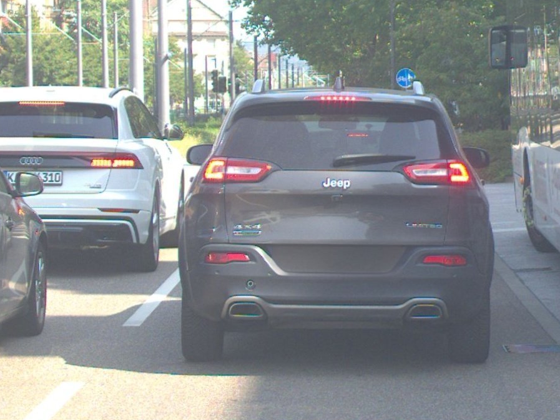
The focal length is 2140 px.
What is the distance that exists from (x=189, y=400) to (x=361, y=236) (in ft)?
4.52

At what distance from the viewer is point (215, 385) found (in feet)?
38.8

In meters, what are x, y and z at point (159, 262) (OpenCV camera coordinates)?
(-1.06, 0.46, 18.88)

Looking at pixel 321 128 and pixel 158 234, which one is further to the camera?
pixel 158 234

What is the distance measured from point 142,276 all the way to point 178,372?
21.6 feet

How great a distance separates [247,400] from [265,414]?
0.58m

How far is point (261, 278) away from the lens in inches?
469

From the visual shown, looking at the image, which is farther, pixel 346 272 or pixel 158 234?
pixel 158 234

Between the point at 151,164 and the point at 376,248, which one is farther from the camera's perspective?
the point at 151,164

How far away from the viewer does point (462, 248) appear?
11958mm

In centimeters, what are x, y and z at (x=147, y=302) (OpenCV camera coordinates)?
(-102, 70, 1646)

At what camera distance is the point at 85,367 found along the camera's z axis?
12.6m

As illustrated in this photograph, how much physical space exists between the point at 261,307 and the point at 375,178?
37.5 inches

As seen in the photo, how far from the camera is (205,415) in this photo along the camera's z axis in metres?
11.4

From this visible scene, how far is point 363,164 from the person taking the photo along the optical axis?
11954 mm

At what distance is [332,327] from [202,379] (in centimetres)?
80

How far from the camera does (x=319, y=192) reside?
11.9 meters

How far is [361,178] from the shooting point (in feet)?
39.1

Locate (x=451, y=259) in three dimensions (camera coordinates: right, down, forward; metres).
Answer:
(0.97, 0.27, 12.04)

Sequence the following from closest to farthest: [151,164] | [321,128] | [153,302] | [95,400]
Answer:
[95,400]
[321,128]
[153,302]
[151,164]

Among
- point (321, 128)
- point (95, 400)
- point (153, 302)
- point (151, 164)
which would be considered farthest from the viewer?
point (151, 164)

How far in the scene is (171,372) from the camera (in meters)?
12.5

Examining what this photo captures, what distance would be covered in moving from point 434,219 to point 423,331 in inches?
36.4
